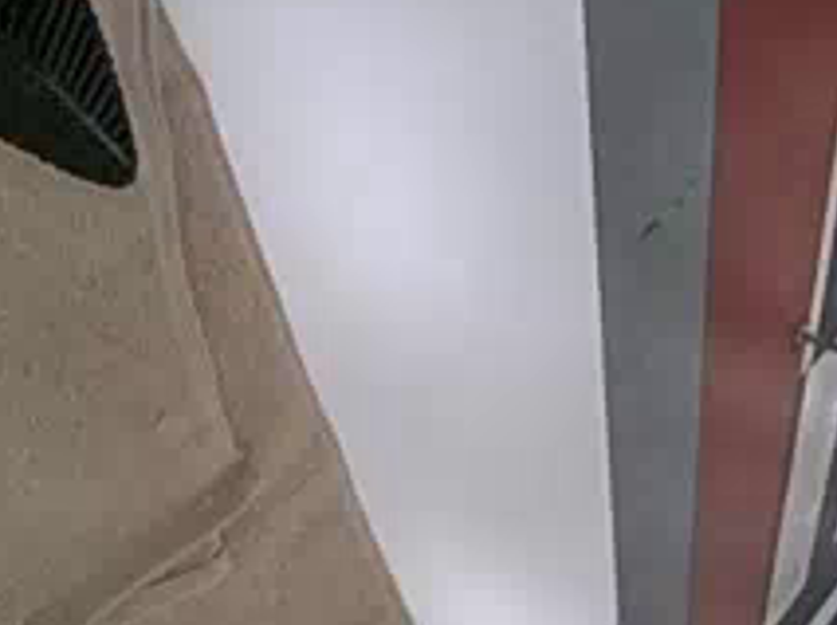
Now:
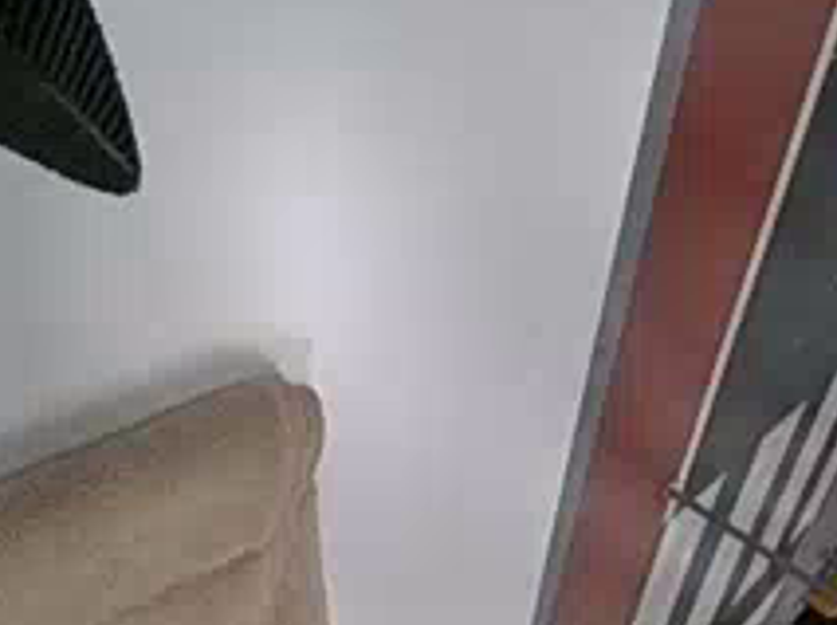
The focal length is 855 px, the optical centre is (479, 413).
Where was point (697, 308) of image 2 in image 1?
[797, 123]
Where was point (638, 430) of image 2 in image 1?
[754, 273]
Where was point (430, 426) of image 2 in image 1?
[342, 63]
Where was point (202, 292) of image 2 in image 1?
out of view
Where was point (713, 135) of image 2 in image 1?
out of view
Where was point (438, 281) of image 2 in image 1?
out of view
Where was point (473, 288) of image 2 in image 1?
out of view
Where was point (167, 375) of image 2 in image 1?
out of view
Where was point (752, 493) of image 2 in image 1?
out of view
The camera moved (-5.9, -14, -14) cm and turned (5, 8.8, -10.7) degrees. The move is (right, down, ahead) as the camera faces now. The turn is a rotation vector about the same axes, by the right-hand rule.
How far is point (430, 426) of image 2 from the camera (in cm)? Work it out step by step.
In image 1: (342, 63)
Lens distortion: small
Corrected for the turn = (342, 63) rotated by (-5, -8.8, 10.7) degrees = (272, 107)
Parallax in y = 107 - 426 = -319 px
Pixels from centre = 107 - 413 = -306 px
Depth = (focal length × move down - pixels from centre × move ahead) / parallax = (855 × (-14) - (-306) × (-14)) / (-319) = (-11970 - 4284) / (-319) = -16254 / (-319) = 51.0 cm
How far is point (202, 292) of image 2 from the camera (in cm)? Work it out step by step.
In image 1: out of view, so can't triangulate
Estimated depth ≈ 33.3 cm
